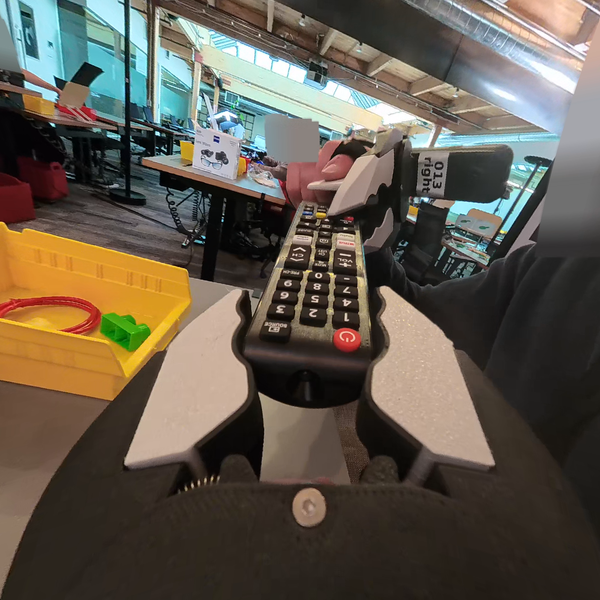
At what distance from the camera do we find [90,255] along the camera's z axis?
47.0 centimetres

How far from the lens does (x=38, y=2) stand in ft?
15.68

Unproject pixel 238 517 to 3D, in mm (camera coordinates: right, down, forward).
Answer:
(-10, 37, 46)

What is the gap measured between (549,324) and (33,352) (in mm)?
550

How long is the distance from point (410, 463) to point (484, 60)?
5098 millimetres

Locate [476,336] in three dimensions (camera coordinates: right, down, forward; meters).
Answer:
(0.249, 0.053, 0.378)

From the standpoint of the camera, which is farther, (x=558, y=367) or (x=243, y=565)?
(x=558, y=367)

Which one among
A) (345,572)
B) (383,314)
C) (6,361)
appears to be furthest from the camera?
(6,361)

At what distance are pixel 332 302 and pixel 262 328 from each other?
0.106ft

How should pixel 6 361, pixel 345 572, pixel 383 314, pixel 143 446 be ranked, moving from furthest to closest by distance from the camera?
1. pixel 6 361
2. pixel 383 314
3. pixel 143 446
4. pixel 345 572

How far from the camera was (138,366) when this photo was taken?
34.2 cm

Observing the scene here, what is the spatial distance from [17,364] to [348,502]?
419mm

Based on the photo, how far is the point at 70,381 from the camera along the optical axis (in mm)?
330

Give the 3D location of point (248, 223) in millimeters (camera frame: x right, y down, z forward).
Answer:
(-513, -776, 2973)

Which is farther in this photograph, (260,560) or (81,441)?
(81,441)

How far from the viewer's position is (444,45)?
11.273 ft

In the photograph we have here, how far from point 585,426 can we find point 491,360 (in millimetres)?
115

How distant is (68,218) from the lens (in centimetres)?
256.8

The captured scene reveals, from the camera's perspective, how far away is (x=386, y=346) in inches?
3.48

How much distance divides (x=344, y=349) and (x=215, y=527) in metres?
0.06

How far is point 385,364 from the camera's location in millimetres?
81

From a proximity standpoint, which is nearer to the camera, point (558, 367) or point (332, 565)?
point (332, 565)

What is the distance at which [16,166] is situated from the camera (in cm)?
253.8
